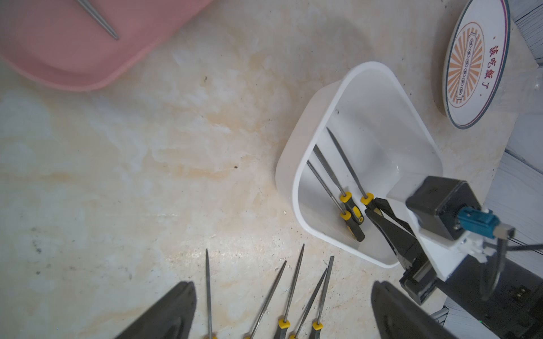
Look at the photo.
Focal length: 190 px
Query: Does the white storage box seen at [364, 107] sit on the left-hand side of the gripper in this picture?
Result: no
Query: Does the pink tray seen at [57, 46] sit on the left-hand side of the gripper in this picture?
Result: yes
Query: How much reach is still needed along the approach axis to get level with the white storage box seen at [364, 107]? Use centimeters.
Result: around 18.0 cm
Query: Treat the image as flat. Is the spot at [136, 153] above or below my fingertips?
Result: above
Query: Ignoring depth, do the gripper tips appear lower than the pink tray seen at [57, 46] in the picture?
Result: yes
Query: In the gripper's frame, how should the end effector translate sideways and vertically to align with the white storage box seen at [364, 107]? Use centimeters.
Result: 10.9 cm right, 5.4 cm up
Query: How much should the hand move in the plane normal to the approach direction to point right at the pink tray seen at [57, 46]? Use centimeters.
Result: 14.2 cm left, 10.3 cm up
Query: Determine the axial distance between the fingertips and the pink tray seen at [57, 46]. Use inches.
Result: around 3.3 in
